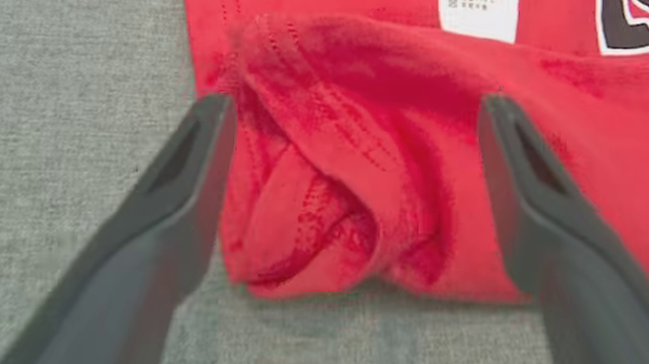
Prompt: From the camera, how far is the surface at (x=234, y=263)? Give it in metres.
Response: 0.155 metres.

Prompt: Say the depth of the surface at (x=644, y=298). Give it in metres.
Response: 0.070 metres.

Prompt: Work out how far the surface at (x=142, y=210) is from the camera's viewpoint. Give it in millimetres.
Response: 82 millimetres.

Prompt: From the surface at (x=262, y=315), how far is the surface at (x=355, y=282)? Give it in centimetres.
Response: 2.6 centimetres.

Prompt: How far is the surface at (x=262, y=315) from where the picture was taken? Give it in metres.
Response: 0.159 metres.

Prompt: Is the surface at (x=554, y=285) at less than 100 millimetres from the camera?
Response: Yes.

